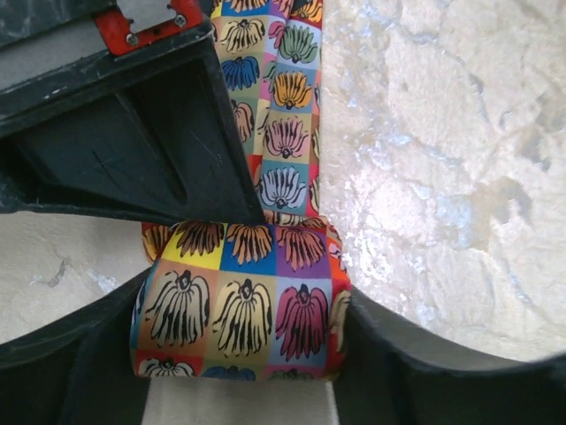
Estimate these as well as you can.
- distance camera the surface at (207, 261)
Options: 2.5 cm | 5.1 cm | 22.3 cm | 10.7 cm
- 10.7 cm
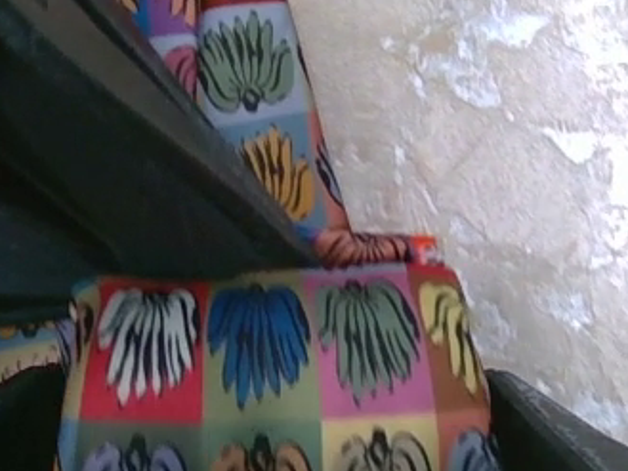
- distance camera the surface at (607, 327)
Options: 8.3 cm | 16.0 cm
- 16.0 cm
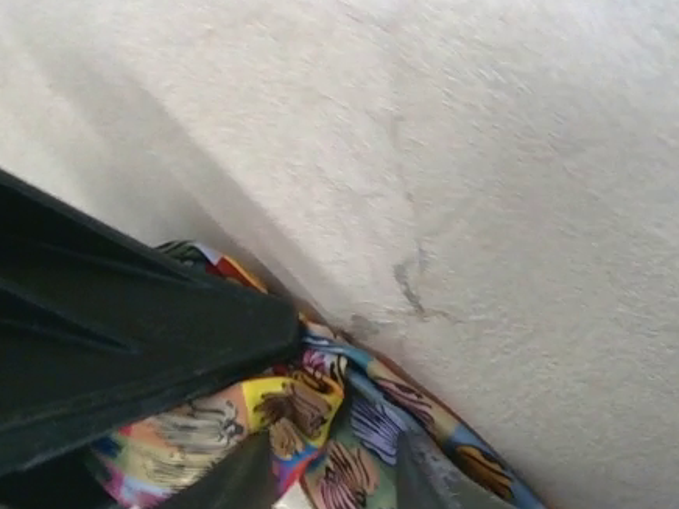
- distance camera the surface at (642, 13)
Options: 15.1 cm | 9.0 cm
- 9.0 cm
